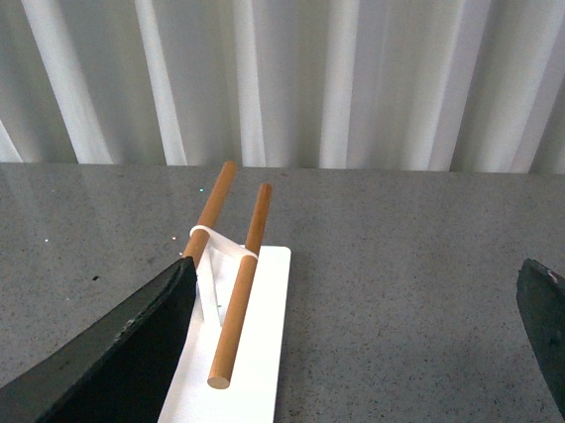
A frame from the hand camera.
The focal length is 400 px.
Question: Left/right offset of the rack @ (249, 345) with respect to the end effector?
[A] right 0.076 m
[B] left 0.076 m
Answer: [B]

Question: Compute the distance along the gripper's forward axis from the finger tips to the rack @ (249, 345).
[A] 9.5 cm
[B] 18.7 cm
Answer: [B]

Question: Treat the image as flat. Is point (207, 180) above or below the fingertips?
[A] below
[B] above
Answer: [B]

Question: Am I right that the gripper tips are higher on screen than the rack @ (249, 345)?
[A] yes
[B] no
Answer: [A]

